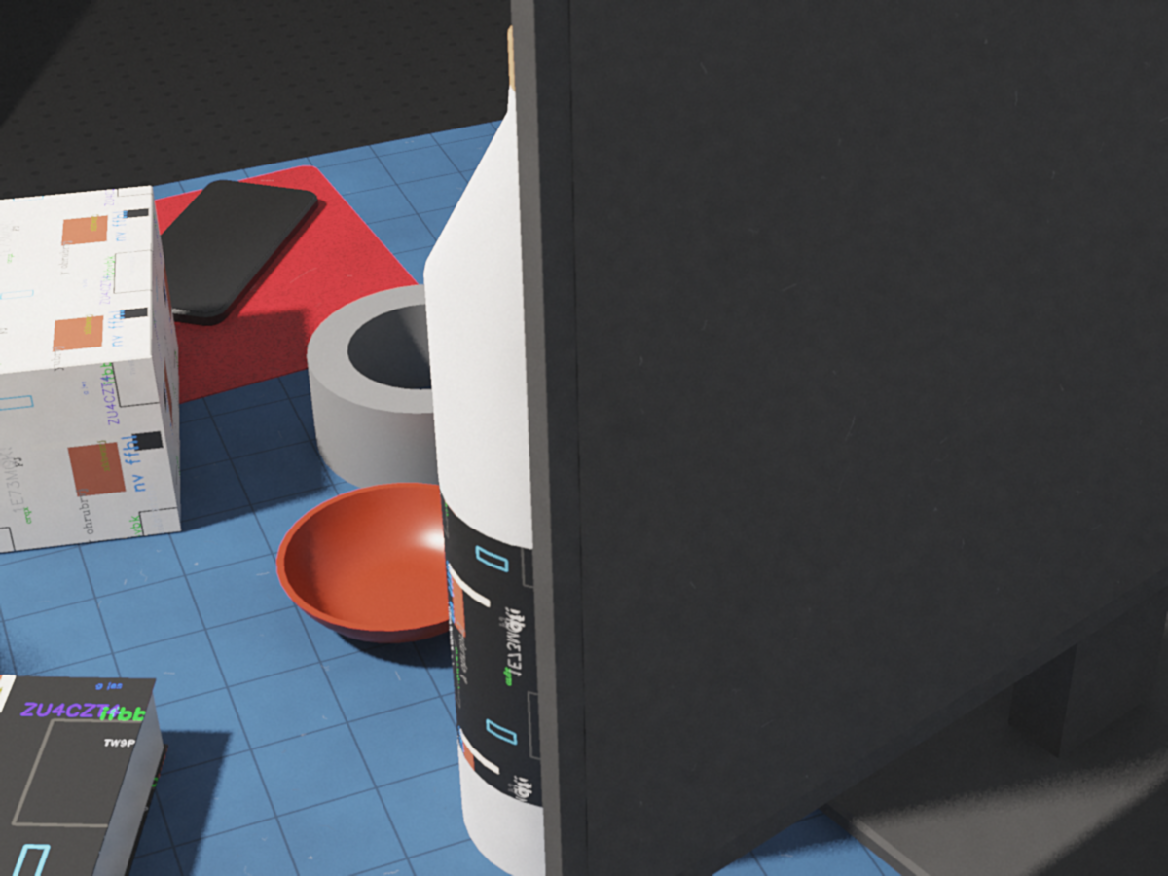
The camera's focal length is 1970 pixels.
the phone at pixel (228, 244) camera depth ... 42.7 inches
the spot at (838, 598) vs the bowl at pixel (371, 564) nearer ... the spot at (838, 598)
which nearer the spot at (889, 713) or the spot at (615, 388) ... the spot at (615, 388)
the spot at (346, 696) depth ... 31.3 inches
